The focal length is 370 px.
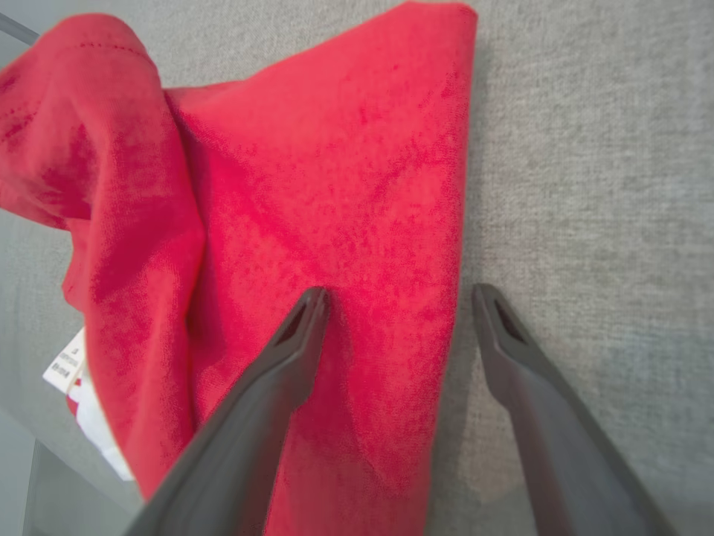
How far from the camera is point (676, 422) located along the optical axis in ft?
0.23

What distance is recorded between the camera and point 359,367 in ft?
0.36

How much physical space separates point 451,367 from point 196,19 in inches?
8.32

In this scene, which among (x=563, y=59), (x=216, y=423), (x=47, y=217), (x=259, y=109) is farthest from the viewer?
(x=47, y=217)

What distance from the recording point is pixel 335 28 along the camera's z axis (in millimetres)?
134

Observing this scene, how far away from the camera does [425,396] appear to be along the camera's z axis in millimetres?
99

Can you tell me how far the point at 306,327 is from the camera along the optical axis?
0.297 ft

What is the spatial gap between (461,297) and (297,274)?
54mm

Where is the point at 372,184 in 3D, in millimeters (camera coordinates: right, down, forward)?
(5, -25, 106)

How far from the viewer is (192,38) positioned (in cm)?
19.0

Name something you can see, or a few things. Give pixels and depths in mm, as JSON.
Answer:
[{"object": "garment", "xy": [326, 186], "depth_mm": 114}]

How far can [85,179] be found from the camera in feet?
0.45

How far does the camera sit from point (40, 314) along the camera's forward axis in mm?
284

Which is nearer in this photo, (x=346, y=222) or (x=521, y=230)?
(x=521, y=230)

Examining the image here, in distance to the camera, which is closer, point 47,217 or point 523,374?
point 523,374

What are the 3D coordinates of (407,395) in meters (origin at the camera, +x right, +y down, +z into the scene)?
(0.014, 0.036, 0.101)

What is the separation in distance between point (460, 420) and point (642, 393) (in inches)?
1.72

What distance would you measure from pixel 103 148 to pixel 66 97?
0.02 m
